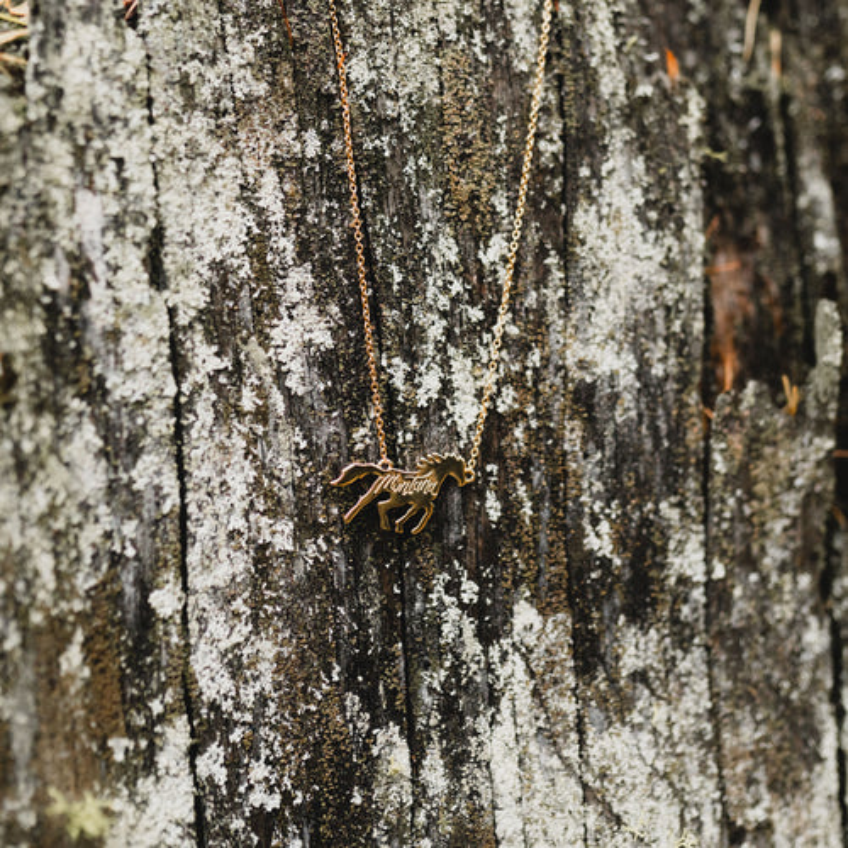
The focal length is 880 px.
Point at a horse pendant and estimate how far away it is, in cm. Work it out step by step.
Position in the image: (404, 487)
Opposite edges: (331, 484), (474, 475)
Span in the image = √((474 − 331)² + (484 − 475)²) = 143 px
True span ≈ 3.0 cm
Depth = focal length × true span / span in the image = 880 × 3.0 / 143 = 18.5 cm
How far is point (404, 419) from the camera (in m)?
0.192
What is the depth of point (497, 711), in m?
0.195
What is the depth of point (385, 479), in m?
0.182
